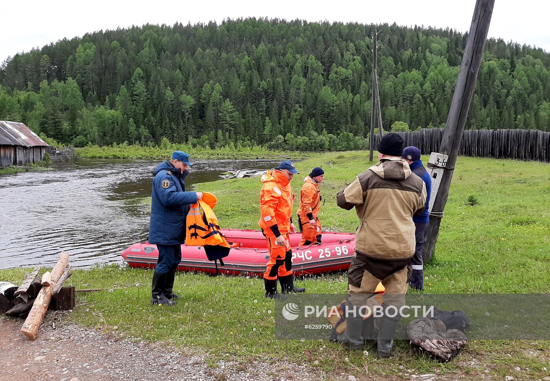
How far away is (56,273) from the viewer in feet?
20.9

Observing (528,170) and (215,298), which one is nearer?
(215,298)

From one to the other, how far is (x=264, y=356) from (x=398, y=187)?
96.6 inches

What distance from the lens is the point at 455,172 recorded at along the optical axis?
2391 cm

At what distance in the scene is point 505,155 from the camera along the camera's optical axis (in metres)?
29.3

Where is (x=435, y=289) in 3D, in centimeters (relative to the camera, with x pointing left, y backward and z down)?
(-256, -611, 158)

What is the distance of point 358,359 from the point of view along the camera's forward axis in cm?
421

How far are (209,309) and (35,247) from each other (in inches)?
393

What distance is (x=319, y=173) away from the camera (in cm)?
913

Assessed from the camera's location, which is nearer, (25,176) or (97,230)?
(97,230)

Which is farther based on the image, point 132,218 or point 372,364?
point 132,218

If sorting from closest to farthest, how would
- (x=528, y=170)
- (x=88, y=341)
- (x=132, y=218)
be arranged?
1. (x=88, y=341)
2. (x=132, y=218)
3. (x=528, y=170)

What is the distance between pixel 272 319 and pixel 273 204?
1727 millimetres

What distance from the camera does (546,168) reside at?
70.7ft

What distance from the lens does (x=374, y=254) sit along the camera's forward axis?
13.2 ft

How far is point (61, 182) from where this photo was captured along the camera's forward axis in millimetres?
31812

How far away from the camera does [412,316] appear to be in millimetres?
5168

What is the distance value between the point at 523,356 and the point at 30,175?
4178 centimetres

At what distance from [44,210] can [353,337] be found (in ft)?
65.9

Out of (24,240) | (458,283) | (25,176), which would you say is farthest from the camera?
(25,176)

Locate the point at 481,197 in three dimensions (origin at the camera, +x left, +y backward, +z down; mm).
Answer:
(-7983, -14828, 273)

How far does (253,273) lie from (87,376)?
15.0 feet

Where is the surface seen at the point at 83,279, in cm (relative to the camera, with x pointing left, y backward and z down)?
(422, -848, 196)
